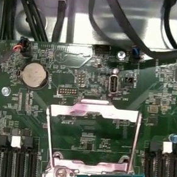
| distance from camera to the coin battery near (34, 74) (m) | 0.199 |
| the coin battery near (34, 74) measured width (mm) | 23 |
